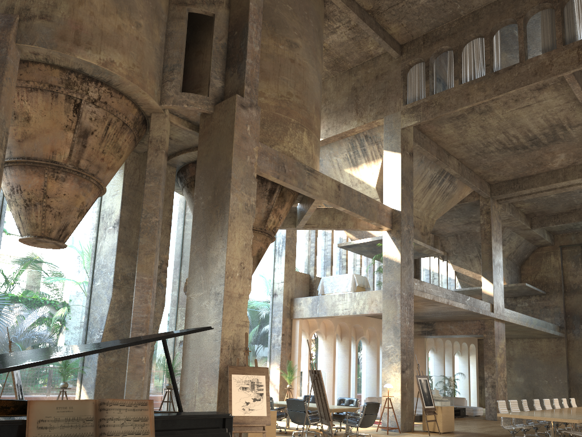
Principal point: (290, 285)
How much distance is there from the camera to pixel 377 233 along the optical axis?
17996 millimetres

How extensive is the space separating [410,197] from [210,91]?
7473mm

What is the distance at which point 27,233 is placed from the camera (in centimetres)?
902

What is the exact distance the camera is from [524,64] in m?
12.7

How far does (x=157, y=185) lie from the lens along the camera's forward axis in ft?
31.1

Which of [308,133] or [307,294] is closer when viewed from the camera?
[308,133]

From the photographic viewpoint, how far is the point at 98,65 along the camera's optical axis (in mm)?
8263

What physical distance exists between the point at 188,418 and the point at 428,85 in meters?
14.9

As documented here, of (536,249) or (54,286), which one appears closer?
(536,249)

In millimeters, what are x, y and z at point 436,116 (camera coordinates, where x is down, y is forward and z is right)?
(-4804, 14198, 4128)

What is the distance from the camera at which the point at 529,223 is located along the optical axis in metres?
24.2

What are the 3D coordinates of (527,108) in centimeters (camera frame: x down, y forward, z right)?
(-520, 1463, 692)

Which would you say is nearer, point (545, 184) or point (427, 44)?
point (427, 44)

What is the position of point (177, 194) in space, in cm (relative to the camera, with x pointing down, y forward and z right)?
(-903, 4949, -1129)

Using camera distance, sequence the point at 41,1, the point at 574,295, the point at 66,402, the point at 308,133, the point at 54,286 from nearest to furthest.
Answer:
the point at 66,402 → the point at 41,1 → the point at 308,133 → the point at 574,295 → the point at 54,286

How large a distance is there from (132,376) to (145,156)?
5.50 metres

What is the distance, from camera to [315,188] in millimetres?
12076

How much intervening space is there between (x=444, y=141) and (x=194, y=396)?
12643 mm

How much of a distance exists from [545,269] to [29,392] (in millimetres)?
35571

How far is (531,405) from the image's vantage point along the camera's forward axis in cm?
2652

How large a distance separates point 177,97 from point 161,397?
35.0 meters

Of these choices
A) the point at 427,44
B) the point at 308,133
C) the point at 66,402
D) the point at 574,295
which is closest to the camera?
the point at 66,402

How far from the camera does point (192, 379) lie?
878 cm
